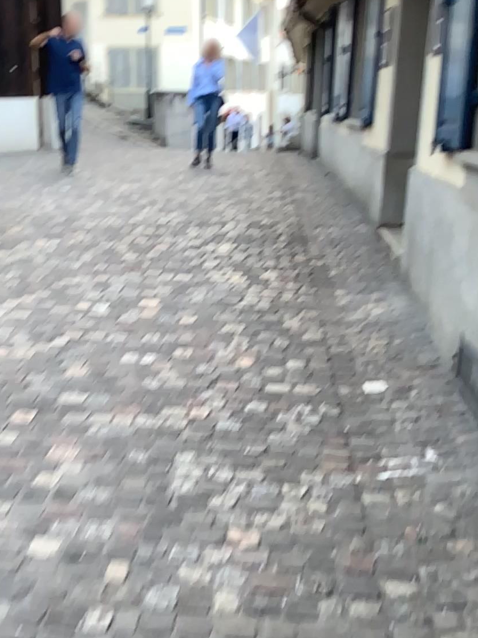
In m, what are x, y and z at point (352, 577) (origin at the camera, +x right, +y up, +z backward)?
(0.31, -0.69, -2.41)

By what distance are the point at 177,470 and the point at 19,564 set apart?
2.31ft

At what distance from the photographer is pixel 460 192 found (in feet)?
12.3

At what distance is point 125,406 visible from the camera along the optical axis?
346 centimetres

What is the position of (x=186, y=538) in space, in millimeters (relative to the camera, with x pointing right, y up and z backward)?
(-152, -631, -2566)

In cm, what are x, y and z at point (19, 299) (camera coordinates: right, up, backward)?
(-117, 10, -479)

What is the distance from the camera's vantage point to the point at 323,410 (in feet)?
11.4

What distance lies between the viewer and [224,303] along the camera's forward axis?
190 inches

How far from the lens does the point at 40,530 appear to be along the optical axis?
8.47 ft

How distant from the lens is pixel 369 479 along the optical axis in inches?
116

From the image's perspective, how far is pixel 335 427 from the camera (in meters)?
3.33

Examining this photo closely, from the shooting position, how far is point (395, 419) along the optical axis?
11.1 ft

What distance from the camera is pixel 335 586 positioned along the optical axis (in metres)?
2.37
